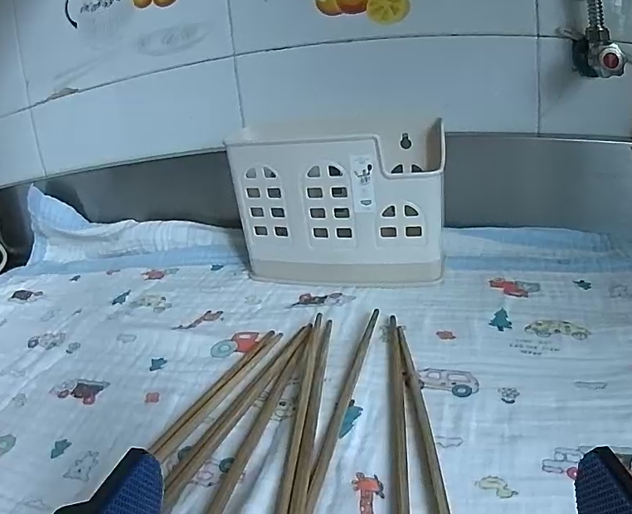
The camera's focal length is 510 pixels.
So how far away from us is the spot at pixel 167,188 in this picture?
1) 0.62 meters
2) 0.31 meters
1)

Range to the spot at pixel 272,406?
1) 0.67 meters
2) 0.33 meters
2)

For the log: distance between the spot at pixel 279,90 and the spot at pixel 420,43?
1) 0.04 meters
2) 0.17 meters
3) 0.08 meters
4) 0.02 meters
2)

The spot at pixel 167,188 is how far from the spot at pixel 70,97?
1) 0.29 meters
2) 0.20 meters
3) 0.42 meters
2)

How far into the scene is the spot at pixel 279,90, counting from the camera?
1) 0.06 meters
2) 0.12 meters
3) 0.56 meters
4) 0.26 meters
3)

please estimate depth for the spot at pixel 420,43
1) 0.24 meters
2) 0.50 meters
2)

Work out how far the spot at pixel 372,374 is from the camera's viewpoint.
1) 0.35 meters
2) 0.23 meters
1)

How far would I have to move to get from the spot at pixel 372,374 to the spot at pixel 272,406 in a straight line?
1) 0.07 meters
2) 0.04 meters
1)

